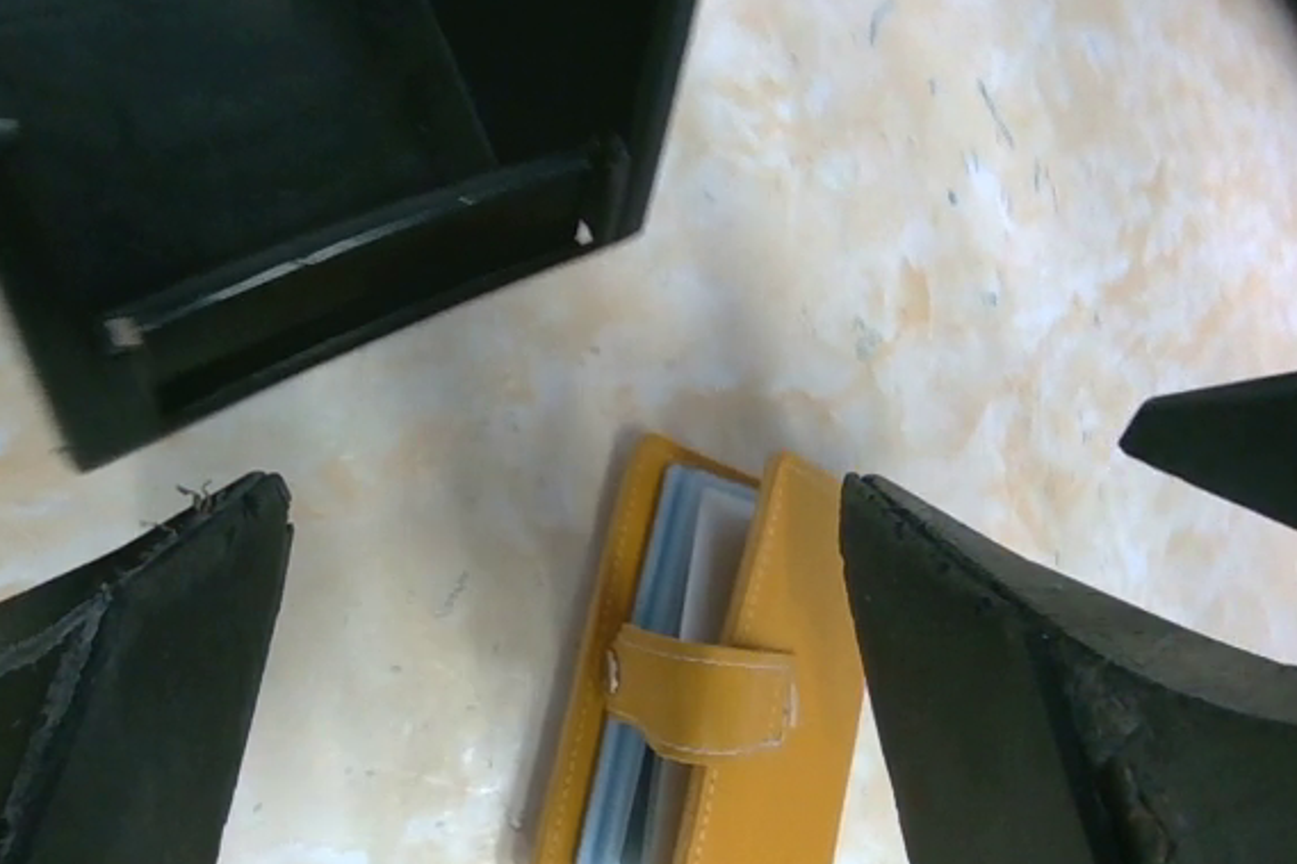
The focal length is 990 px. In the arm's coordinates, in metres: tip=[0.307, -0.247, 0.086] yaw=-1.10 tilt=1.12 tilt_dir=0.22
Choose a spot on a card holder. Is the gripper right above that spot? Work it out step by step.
Card holder: at (689, 830)
Where the gripper would land: (408, 520)
Gap right in the picture ≈ 0.048 m
Gap up in the picture ≈ -0.060 m
Picture right, in the arm's axes = (cos(yaw), sin(yaw)) = (cos(-1.10), sin(-1.10)) = (0.454, -0.891)
Picture up, in the arm's axes = (-sin(yaw), cos(yaw)) = (0.891, 0.454)
Move = gap right × picture right + gap up × picture up = 0.048 × (0.454, -0.891) + (-0.060) × (0.891, 0.454) = (-0.032, -0.070) m
Goal = tip + move = (0.307, -0.247) + (-0.032, -0.070) = (0.275, -0.317) m
Length of the move = √((-0.032)² + (-0.070)²) = 0.077 m
Lined up (within 0.02 m)? 0.077 ≥ 0.02, so no
